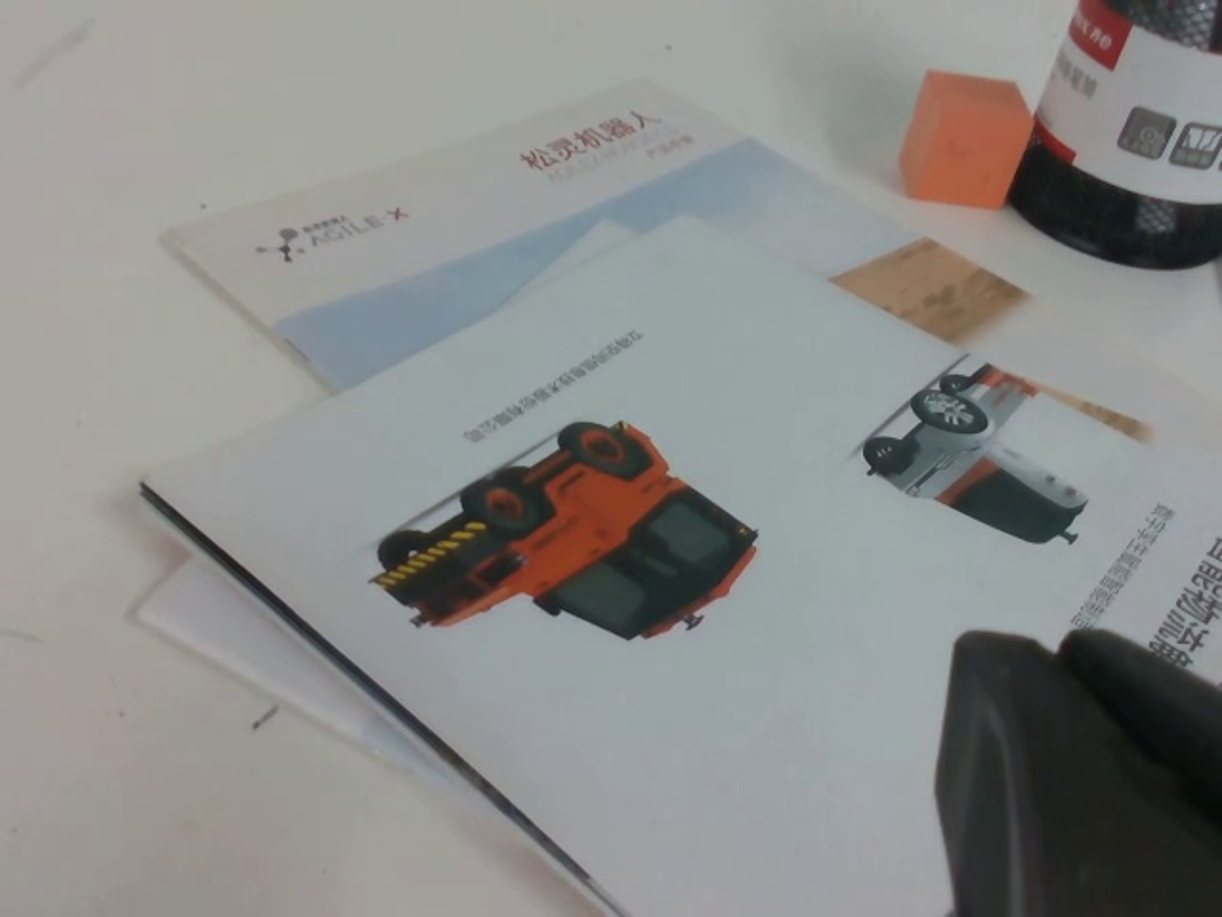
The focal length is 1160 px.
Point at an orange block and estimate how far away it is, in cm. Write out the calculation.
Position in the image: (965, 138)
Opposite edges: (950, 204), (982, 76)
Apparent size = √((982 - 950)² + (204 - 76)²) = 132 px
Actual size ≈ 4.9 cm
Distance from the camera = focal length × actual size / apparent size = 1160 × 4.9 / 132 = 43.1 cm
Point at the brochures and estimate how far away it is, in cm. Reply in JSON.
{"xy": [632, 633], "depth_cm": 27.3}
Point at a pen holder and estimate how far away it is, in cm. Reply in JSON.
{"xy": [1129, 134], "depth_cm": 39.4}
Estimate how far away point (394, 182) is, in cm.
42.1
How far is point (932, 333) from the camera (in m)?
0.373
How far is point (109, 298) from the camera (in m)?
0.361
